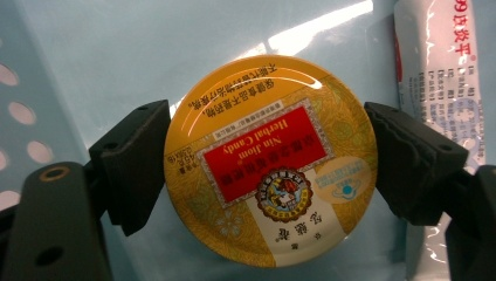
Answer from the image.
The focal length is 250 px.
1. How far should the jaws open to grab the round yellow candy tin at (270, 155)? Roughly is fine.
0.06 metres
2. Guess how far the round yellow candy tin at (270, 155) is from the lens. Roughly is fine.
0.08 metres
